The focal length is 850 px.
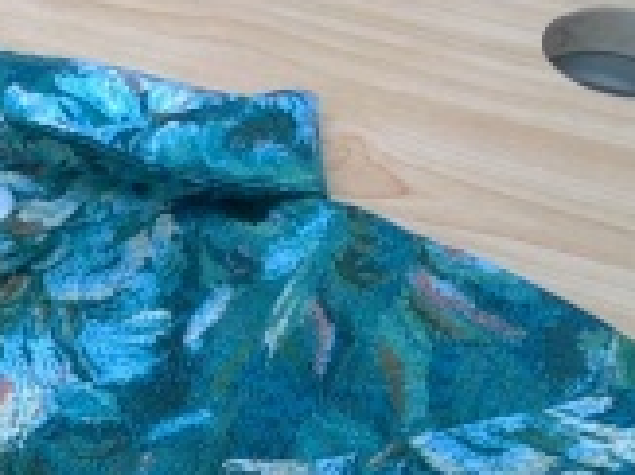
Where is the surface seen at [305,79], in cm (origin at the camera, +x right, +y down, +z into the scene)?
(-0.5, -5.0, 27.5)

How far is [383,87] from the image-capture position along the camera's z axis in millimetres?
273

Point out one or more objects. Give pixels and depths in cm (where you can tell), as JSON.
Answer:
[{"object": "shirt", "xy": [138, 387], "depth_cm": 18.9}, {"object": "collar", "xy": [118, 126]}]

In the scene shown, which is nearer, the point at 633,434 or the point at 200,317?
the point at 633,434

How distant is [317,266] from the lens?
7.72 inches

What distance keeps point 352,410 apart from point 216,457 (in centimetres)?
3.1

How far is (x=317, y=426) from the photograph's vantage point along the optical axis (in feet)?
0.611

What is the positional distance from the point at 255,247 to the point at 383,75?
0.328ft

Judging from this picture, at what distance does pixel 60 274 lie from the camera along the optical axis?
0.675 feet

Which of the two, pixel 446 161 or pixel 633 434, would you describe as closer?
pixel 633 434

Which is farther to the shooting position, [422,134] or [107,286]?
[422,134]

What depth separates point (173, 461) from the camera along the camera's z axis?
175mm

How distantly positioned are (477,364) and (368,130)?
97 millimetres

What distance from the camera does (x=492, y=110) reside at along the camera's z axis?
26.8 centimetres

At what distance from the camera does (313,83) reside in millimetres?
274

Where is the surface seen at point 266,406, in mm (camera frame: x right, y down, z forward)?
(-12, 38, 189)

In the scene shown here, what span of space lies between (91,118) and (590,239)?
0.142 metres

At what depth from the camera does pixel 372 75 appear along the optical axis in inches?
10.90
